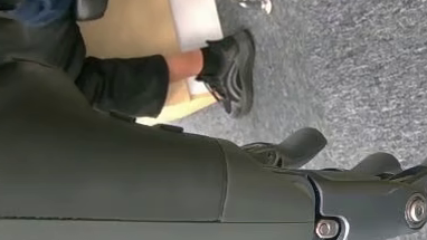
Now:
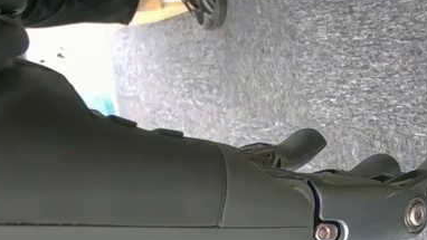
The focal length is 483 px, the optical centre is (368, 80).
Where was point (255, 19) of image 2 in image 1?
[282, 102]
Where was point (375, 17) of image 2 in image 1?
[402, 85]
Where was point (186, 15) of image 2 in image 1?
[214, 105]
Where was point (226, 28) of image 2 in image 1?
[253, 114]
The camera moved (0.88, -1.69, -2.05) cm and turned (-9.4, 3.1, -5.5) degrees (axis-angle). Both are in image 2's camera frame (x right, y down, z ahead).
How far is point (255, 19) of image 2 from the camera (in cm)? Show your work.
Same point in image 1: (282, 102)
Lens distortion: small
Corrected for the turn = (282, 102) rotated by (9.4, -3.1, 5.5) degrees = (256, 13)
Disparity in y = 13 - 19 = -6 px, too small to triangulate
Depth by eye ≈ 147.7 cm
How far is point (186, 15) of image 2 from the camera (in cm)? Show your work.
Same point in image 1: (214, 105)
Lens distortion: small
Corrected for the turn = (214, 105) rotated by (9.4, -3.1, 5.5) degrees = (185, 9)
Disparity in y = 9 - 15 = -6 px, too small to triangulate
Depth by eye ≈ 197.0 cm
